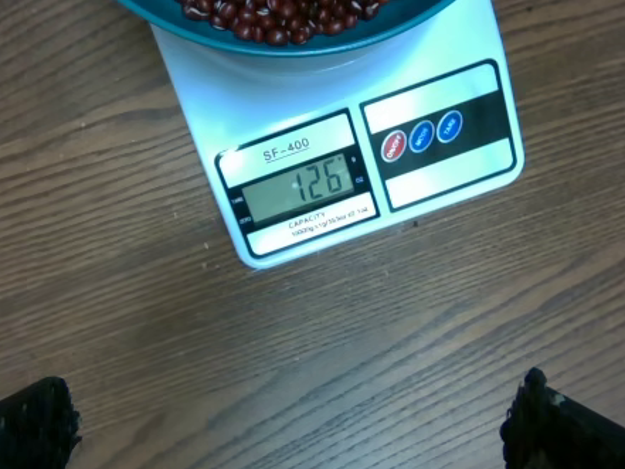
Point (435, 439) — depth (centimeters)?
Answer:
27.0 cm from the camera.
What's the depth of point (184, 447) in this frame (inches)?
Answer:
10.3 in from the camera.
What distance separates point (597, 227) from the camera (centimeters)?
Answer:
Close to 25.8 cm.
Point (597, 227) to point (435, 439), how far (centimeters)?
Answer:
I get 15.2 cm.
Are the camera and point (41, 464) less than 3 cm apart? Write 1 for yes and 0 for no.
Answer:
0
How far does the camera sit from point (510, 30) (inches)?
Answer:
Its depth is about 9.5 in.
